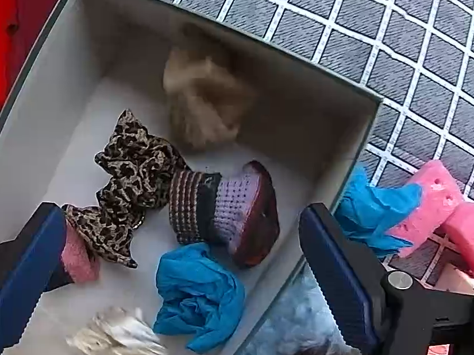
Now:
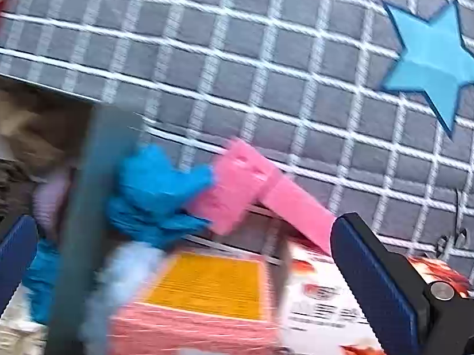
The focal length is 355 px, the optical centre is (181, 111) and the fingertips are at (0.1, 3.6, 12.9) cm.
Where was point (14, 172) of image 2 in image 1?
[170, 153]
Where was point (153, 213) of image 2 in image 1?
[370, 230]
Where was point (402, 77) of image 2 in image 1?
out of view
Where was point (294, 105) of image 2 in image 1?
out of view
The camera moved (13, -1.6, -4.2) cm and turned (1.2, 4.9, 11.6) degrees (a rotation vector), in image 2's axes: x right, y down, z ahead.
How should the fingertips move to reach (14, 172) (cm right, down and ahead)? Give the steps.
In image 1: (170, 153)
Lens distortion: too large to triangulate
Estimated depth: about 29.9 cm
Right of the camera: about -15.4 cm
Down from the camera: about 5.7 cm
From the fingertips = (right, down, depth) - fingertips = (-15.4, 5.7, 29.9) - (0.1, 3.6, 12.9) = (-15.5, 2.1, 17.0) cm
Between the fingers? no
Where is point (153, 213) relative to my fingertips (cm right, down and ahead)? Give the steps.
In image 1: (370, 230)
Lens distortion: too large to triangulate
Estimated depth: about 24.1 cm
Right of the camera: about -1.9 cm
Down from the camera: about 7.1 cm
From the fingertips = (right, down, depth) - fingertips = (-1.9, 7.1, 24.1) - (0.1, 3.6, 12.9) = (-2.0, 3.5, 11.2) cm
Between the fingers? no
